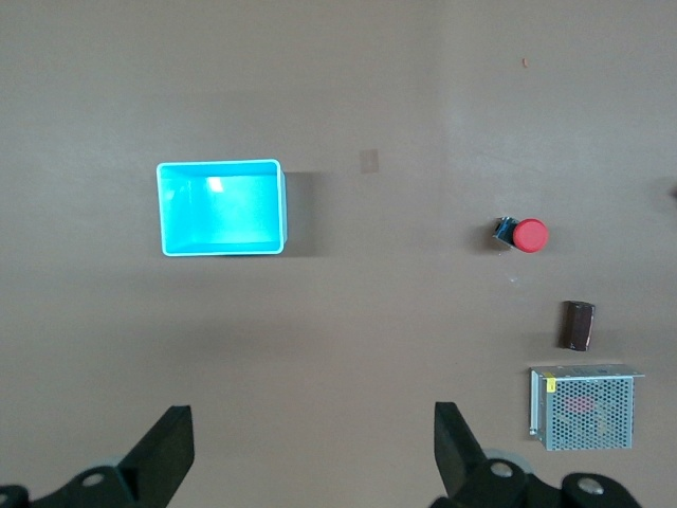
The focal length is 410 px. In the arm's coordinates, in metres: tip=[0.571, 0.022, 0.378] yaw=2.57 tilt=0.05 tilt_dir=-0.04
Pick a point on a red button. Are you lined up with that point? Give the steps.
Red button: pixel (530, 235)
Going straight down, the gripper lands at: (347, 271)
Gap right in the image ≈ 0.209 m
Gap up in the image ≈ 0.050 m
Image right, in the arm's axes = (cos(yaw), sin(yaw)) = (cos(2.57), sin(2.57)) = (-0.841, 0.541)
Image up, in the arm's axes = (-sin(yaw), cos(yaw)) = (-0.541, -0.841)
Move = gap right * image right + gap up * image up = 0.209 * (-0.841, 0.541) + 0.050 * (-0.541, -0.841) = (-0.203, 0.071) m
Target = tip + move = (0.571, 0.022) + (-0.203, 0.071) = (0.368, 0.093) m
Distance to move = sqrt((-0.203)^2 + 0.071^2) = 0.215 m
Lined up (within 0.02 m)? 0.215 >= 0.02, so no
